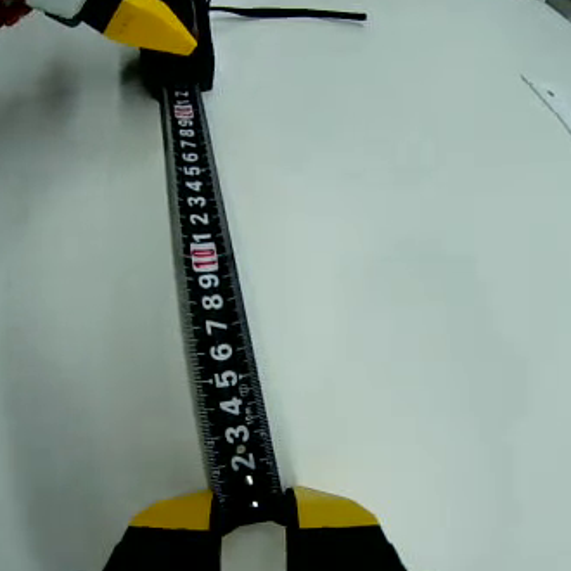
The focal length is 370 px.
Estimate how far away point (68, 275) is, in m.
0.154
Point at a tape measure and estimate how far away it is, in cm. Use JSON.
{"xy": [239, 454], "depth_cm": 11.2}
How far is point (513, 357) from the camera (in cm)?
13.9
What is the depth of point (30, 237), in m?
0.163
